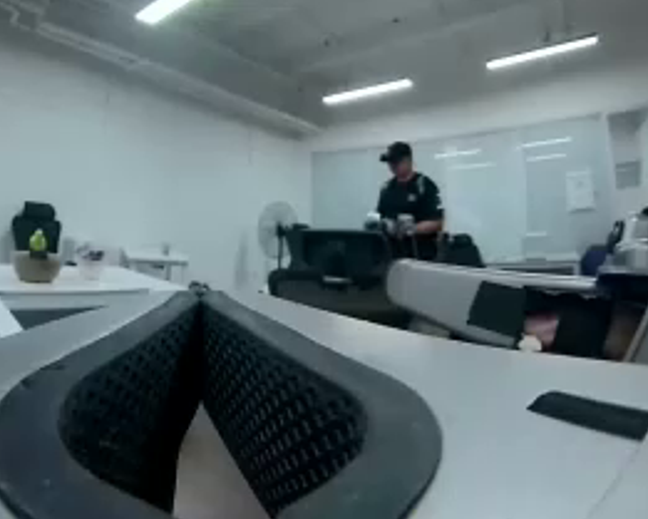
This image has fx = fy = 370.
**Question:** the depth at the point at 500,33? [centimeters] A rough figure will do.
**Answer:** It's 511 cm away.

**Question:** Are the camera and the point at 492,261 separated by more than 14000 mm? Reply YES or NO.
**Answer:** NO

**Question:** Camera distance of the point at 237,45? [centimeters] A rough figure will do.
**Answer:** Close to 486 cm.

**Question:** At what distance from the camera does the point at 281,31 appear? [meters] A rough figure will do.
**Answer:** The depth is 4.55 m.

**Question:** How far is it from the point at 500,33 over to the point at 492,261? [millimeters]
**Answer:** Approximately 3273 mm.

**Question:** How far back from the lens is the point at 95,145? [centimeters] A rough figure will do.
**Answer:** Somewhere near 353 cm.

